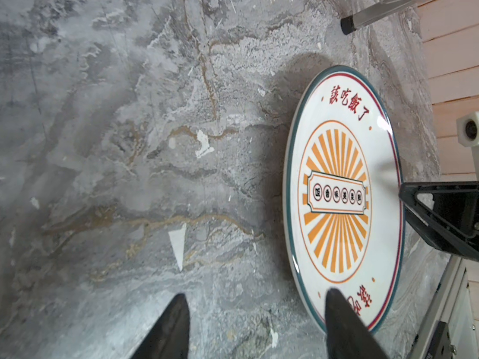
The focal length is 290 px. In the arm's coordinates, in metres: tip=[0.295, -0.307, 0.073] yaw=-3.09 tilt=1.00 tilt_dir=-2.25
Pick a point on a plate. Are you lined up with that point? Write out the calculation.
Plate: pixel (341, 168)
Where the gripper would land if lowered straight down: (168, 275)
Offset right in the picture ~ 0.157 m
Offset up in the picture ~ 0.059 m
Picture right, in the arm's axes = (cos(yaw), sin(yaw)) = (cos(-3.09), sin(-3.09)) = (-0.999, -0.052)
Picture up, in the arm's axes = (-sin(yaw), cos(yaw)) = (0.052, -0.999)
Move = offset right * picture right + offset up * picture up = 0.157 * (-0.999, -0.052) + 0.059 * (0.052, -0.999) = (-0.154, -0.067) m
Goal = tip + move = (0.295, -0.307) + (-0.154, -0.067) = (0.141, -0.374) m
Distance to move = sqrt((-0.154)**2 + (-0.067)**2) = 0.168 m
Lined up (within 0.02 m)? 0.168 >= 0.02, so no
